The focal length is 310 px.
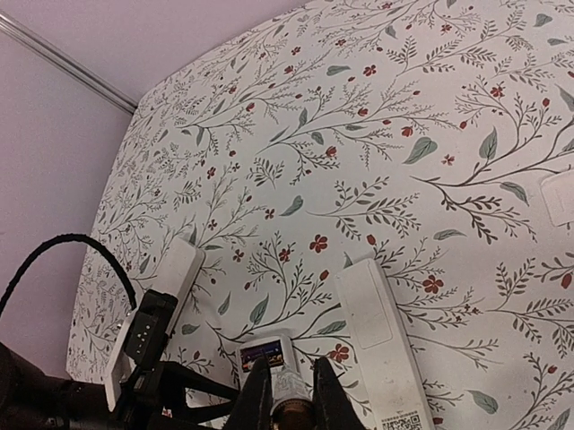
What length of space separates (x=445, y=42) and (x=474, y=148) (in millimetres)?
141

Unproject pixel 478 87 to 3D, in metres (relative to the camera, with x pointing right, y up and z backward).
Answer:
(0.176, 0.117, -0.228)

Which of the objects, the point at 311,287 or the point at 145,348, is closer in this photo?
the point at 145,348

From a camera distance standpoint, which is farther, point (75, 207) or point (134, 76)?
point (134, 76)

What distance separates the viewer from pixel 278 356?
231 millimetres

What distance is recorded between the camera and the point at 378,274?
20.6 cm

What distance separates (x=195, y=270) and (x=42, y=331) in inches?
19.35

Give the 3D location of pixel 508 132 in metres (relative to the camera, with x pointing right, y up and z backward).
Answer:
(0.182, 0.067, -0.202)

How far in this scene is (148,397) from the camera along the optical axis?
7.06 inches

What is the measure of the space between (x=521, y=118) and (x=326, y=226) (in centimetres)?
19.9

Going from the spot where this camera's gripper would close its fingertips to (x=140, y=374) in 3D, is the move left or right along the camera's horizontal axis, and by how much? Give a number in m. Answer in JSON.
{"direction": "left", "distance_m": 0.113}

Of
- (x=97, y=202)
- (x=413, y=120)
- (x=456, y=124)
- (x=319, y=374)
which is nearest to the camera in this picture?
(x=319, y=374)

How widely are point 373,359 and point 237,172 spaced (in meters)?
0.261

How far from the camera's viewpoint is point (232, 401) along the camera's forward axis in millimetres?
236

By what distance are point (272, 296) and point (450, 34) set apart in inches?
13.17

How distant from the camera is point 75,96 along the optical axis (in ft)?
2.003

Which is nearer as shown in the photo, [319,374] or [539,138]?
[319,374]

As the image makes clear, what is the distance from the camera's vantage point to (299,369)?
0.082 m

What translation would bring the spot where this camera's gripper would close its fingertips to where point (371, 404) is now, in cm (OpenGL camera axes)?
(5.4, -7.5, -7.9)

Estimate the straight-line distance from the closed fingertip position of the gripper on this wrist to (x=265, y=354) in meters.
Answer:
0.161

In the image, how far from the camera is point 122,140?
731 mm

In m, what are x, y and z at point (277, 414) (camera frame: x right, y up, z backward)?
(-0.003, -0.050, -0.065)

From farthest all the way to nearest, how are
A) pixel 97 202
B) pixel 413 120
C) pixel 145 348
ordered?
pixel 97 202, pixel 413 120, pixel 145 348

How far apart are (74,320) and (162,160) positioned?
1.279 ft

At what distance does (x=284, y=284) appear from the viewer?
27.0 centimetres

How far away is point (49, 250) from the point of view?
0.531 metres

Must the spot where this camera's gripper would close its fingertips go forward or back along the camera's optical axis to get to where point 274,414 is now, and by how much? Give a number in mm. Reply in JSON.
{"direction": "back", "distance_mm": 29}
